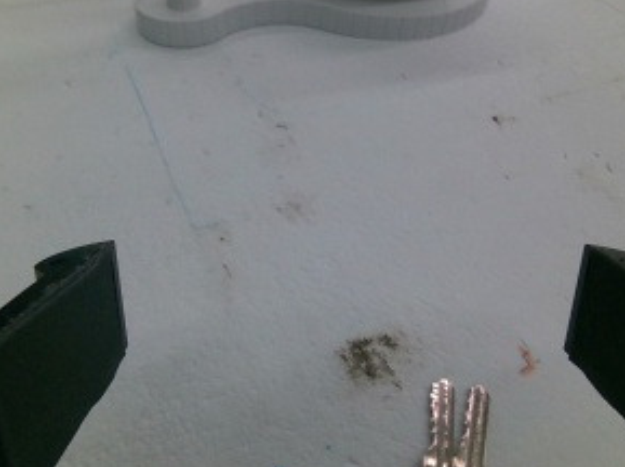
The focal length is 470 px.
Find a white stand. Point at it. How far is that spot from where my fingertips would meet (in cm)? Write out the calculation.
Where the fingertips would meet: pixel (338, 266), depth ~ 11.4 cm
White stand: pixel (189, 16), depth ~ 27.9 cm
Ahead = object depth - fingertip depth = 27.9 - 11.4 = 16.5 cm
Right of the fingertips ~ -7.5 cm
Down from the fingertips ~ -13.9 cm
Distance = sqrt(ahead**2 + right**2 + down**2) = sqrt(16.5**2 + (-7.5)**2 + (-13.9)**2) = 22.8 cm
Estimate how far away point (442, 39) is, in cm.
30.0
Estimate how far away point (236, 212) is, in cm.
20.2
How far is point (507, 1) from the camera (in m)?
0.34
